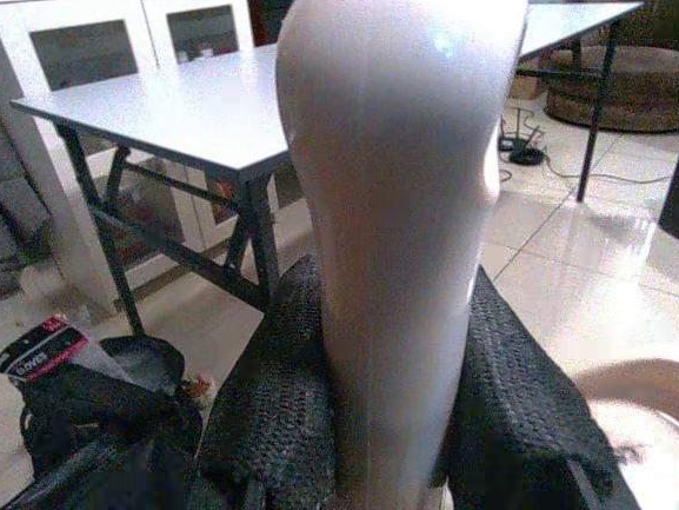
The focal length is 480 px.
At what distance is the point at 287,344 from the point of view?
66mm

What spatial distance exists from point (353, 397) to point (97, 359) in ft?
3.007

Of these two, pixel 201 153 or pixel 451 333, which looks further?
pixel 201 153

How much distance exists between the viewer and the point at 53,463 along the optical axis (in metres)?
0.825

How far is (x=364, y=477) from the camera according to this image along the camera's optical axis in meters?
0.069

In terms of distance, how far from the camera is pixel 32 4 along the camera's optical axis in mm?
1064

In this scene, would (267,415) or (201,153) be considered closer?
(267,415)

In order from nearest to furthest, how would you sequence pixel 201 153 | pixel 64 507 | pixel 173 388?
pixel 201 153 < pixel 64 507 < pixel 173 388

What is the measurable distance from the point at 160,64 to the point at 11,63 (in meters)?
0.355

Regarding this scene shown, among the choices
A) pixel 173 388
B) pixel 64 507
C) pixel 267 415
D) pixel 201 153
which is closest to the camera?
pixel 267 415

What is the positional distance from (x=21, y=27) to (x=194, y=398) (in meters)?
0.911

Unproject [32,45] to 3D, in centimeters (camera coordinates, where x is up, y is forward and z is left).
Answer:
(48.0, 108.8, 70.4)

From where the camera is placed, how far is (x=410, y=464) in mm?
67

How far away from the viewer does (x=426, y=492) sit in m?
0.072

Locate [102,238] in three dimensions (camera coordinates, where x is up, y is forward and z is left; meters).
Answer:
(0.036, 1.041, 0.514)

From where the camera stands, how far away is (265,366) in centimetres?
6.4

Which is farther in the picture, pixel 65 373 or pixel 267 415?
pixel 65 373

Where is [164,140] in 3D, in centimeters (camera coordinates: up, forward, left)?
(13.4, 56.0, 20.5)

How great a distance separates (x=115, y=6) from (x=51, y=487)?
1.080 meters

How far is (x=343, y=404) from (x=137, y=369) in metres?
0.982

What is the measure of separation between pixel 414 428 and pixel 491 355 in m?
0.014

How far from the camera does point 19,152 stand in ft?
4.202

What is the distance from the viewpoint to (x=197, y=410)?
1.010 m
